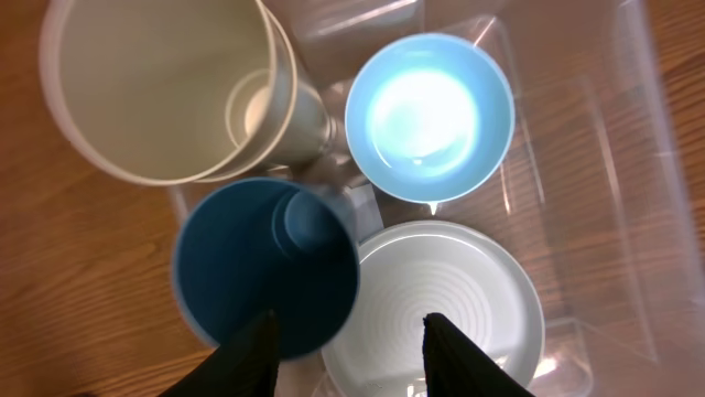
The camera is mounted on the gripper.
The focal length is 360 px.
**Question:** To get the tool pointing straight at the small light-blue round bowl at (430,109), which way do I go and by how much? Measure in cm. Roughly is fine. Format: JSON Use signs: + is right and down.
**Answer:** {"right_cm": 6, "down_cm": -1}

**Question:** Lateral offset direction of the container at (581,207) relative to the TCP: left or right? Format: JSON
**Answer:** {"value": "right"}

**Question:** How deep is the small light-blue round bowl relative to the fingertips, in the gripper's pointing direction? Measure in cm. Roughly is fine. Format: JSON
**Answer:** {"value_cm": 22}

